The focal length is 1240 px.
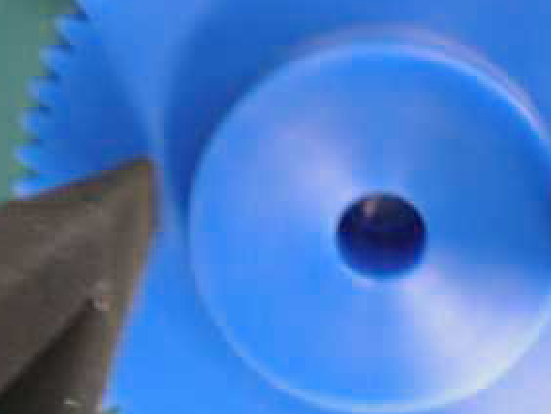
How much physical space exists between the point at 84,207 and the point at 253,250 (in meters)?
0.023

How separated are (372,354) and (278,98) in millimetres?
35

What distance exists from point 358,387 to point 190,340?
0.083 feet

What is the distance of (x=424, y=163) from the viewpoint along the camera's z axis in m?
0.151

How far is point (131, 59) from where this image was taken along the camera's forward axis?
0.161 m

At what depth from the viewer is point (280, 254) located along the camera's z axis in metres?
0.156

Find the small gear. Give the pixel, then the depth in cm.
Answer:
(378, 200), 15.9 cm

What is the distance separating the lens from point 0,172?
0.899 ft

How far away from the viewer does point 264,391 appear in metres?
0.174

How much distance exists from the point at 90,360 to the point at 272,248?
2.5cm

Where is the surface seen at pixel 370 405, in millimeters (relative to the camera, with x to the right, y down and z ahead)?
(12, 26, 161)

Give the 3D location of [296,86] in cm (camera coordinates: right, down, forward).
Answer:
(0.2, -1.4, 14.9)

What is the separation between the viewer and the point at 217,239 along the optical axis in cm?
15.6

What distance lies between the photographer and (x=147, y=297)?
171 mm

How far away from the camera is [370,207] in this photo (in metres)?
0.161
